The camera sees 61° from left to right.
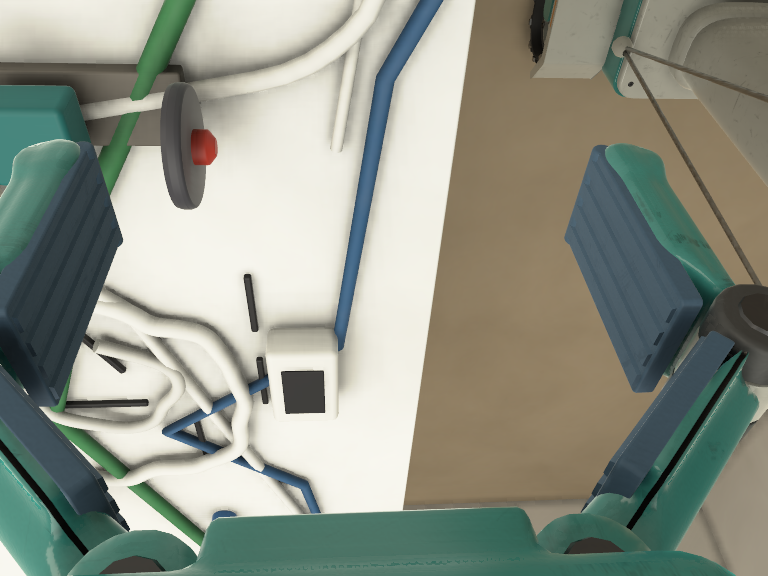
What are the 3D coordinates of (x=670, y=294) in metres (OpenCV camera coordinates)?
(0.045, 0.001, 0.102)

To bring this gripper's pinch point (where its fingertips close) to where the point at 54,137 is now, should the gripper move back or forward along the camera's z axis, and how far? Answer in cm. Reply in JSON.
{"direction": "forward", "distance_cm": 21.6}

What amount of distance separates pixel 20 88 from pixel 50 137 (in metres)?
0.033

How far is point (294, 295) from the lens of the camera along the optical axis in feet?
1.732

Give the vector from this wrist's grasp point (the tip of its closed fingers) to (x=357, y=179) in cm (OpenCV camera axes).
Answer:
(-1.1, -5.5, 31.5)

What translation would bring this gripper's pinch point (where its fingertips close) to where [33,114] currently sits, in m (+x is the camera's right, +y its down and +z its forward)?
(-0.177, -0.071, 0.206)

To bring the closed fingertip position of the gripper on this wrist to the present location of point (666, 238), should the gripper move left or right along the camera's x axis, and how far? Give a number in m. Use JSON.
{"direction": "right", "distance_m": 0.054}

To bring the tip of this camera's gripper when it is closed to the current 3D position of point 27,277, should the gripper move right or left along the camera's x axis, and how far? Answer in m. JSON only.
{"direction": "left", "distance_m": 0.047}

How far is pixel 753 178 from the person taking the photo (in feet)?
4.635

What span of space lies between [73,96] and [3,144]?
0.148 ft

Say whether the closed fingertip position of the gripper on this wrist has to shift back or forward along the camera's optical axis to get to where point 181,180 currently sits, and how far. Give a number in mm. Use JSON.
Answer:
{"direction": "forward", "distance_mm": 206}

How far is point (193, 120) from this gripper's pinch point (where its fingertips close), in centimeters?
26.1

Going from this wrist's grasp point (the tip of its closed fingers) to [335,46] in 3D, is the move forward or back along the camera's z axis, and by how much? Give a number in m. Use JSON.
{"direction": "forward", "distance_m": 0.230}

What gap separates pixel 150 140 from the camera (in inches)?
15.92

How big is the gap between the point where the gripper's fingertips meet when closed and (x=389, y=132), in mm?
301

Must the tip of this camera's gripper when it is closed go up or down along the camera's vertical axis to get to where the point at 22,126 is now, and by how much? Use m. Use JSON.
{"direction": "up", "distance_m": 0.066}

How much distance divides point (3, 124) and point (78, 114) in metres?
0.038

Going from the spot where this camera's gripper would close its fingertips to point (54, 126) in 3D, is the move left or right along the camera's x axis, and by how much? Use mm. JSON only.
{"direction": "left", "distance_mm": 169}

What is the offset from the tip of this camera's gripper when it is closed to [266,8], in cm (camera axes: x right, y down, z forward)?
(-5.9, -13.6, 22.8)

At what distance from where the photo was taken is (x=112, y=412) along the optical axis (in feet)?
2.062
